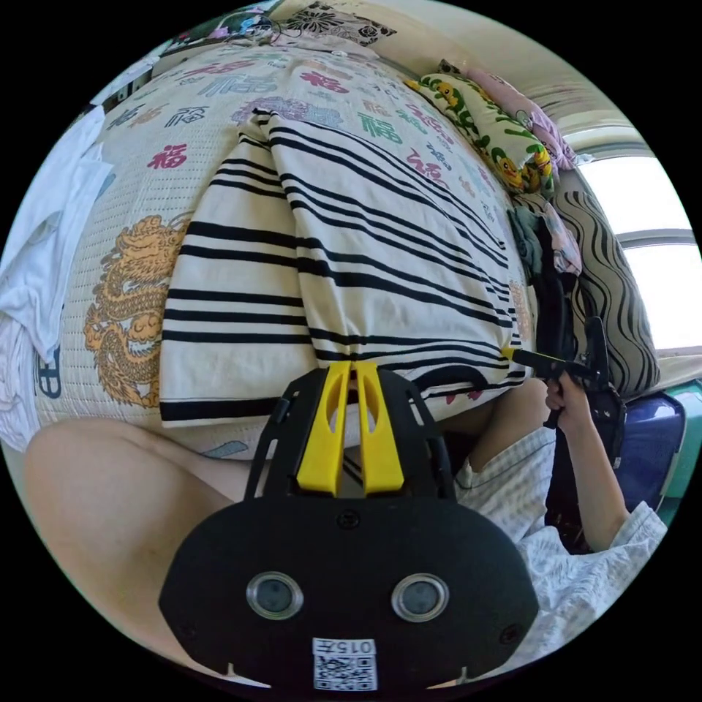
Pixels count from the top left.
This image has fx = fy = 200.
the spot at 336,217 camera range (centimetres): 20.2
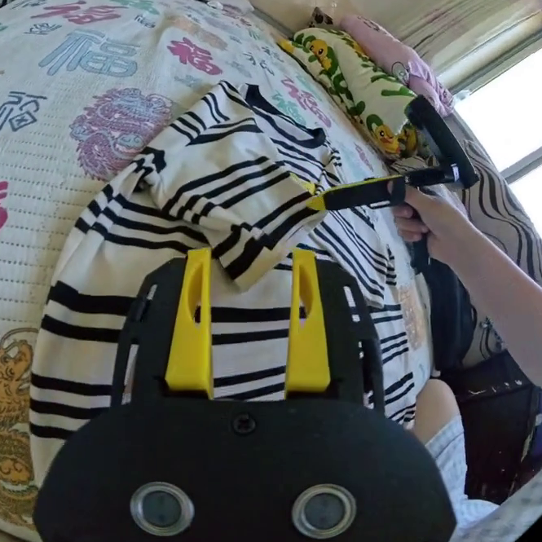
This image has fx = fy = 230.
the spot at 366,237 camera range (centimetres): 51.1
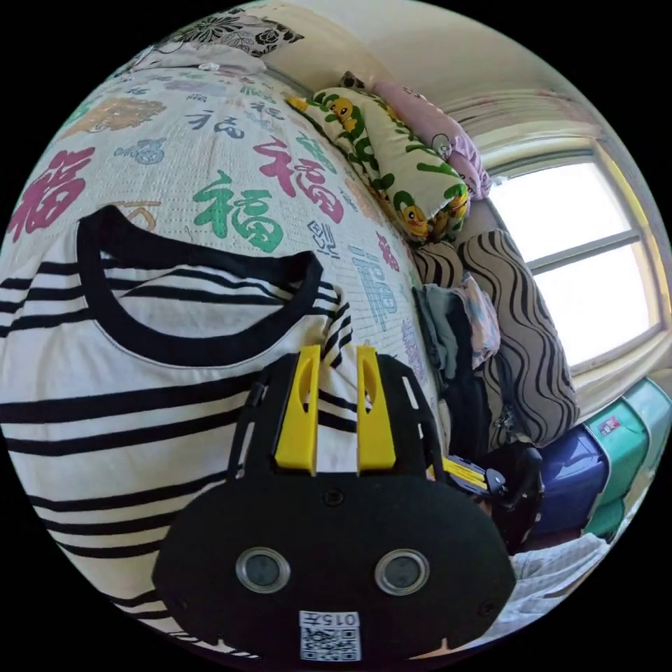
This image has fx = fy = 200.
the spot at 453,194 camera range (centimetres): 58.8
